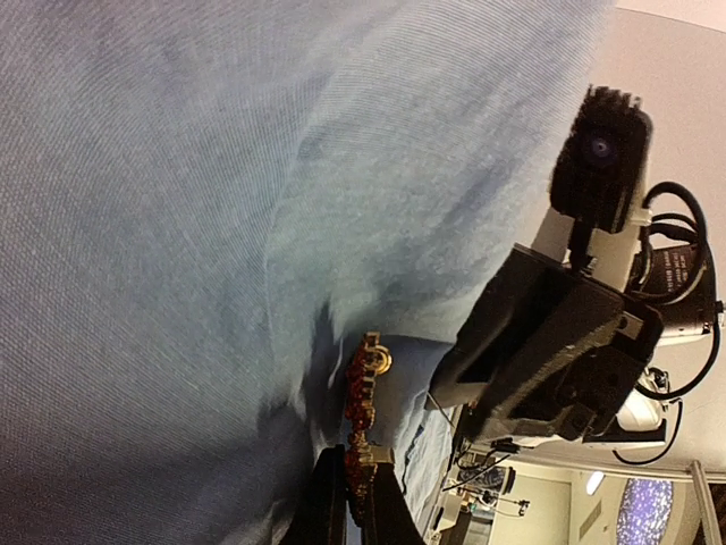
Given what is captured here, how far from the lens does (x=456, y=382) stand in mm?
139

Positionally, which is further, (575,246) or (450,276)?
(575,246)

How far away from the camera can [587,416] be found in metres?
0.140

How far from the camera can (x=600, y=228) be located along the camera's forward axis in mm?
134

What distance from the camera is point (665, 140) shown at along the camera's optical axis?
0.524 m

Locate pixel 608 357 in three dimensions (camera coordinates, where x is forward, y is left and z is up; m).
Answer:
(0.138, -0.110, -0.039)

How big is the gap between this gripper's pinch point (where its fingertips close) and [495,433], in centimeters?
5.3

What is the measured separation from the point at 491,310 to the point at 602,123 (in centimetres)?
8.3

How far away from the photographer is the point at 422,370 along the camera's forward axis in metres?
0.114

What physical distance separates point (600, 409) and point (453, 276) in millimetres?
100

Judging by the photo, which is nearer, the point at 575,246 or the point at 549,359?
the point at 549,359

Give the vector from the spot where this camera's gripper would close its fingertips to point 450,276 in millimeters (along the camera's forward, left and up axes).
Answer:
(25, -31, 49)

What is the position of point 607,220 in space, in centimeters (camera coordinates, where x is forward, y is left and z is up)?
(12.9, -10.1, 1.8)

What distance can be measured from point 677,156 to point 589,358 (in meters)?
0.677

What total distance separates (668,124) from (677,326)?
0.607m

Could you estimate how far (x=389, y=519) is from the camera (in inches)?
2.43

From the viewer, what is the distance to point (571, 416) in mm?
142

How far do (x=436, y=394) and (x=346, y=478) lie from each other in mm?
62

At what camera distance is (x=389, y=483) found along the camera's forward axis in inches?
2.91

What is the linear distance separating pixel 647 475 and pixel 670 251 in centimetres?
101.6

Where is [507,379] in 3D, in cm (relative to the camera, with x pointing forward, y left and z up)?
(11.0, -4.8, -3.5)

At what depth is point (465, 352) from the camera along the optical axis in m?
0.136
